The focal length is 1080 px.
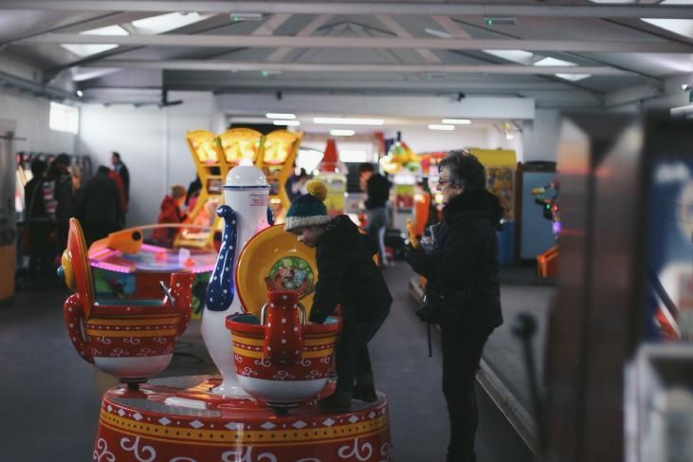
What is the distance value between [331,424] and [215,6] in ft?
25.0

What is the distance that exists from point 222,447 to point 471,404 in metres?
1.19

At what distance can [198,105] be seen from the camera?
71.0ft

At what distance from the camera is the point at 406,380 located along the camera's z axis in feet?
25.8

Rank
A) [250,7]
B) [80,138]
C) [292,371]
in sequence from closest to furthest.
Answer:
[292,371], [250,7], [80,138]

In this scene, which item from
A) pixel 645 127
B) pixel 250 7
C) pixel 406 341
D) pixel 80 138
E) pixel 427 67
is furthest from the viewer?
pixel 80 138

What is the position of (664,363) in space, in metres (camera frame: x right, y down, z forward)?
(0.54, 0.23, 1.86)

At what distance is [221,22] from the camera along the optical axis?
18052mm

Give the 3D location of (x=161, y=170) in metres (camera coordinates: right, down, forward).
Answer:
(-3.73, -1.22, 21.61)

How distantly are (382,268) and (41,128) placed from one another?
21.2 ft

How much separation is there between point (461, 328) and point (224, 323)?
4.25ft

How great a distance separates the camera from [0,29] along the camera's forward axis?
13919 millimetres

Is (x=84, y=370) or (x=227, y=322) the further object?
(x=84, y=370)

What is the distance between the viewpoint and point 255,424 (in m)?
4.75

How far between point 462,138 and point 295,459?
90.5 ft

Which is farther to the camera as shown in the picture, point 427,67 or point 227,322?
point 427,67

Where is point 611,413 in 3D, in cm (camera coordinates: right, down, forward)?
(45, 31, 185)

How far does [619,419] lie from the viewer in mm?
1847

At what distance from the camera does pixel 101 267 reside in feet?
29.2

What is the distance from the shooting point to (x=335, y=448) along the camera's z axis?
485cm

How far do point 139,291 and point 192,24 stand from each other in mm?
9589

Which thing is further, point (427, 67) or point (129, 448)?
point (427, 67)

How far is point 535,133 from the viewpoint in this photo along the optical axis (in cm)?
2325
